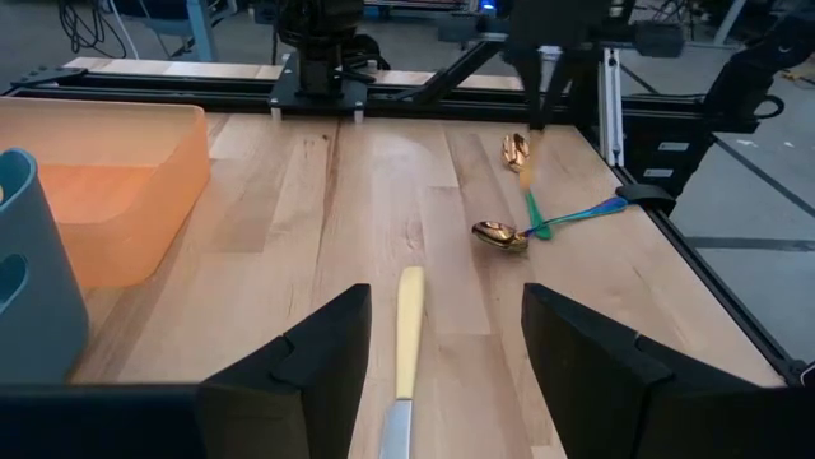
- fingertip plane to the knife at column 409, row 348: 137 mm.
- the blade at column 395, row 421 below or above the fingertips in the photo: Below.
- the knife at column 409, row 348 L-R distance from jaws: Left by 12 mm.
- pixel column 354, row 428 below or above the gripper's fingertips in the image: Below.
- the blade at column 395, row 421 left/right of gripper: Left.
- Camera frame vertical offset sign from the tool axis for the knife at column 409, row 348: Down.
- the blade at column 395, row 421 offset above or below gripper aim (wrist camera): Down by 132 mm.
